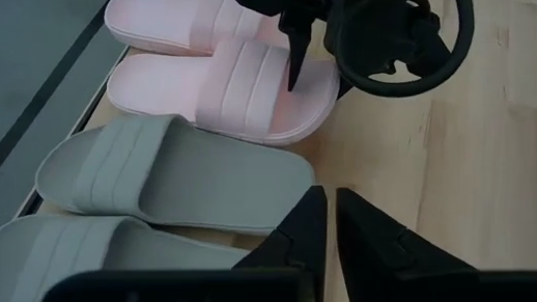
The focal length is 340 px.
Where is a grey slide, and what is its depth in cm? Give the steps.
Position in the image: (160, 171)
Opposite edges: (169, 224), (183, 118)
Span in the image = sqrt((183 - 169)**2 + (224 - 118)**2) = 107 px
Real span ~ 9.6 cm
Distance from the camera = focal length * real span / span in the image = 340 * 9.6 / 107 = 30.5 cm
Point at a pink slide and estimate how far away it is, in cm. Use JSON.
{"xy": [225, 89], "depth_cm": 31.7}
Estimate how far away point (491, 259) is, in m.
0.339
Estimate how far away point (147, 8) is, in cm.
39.9
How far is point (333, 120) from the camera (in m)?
0.418
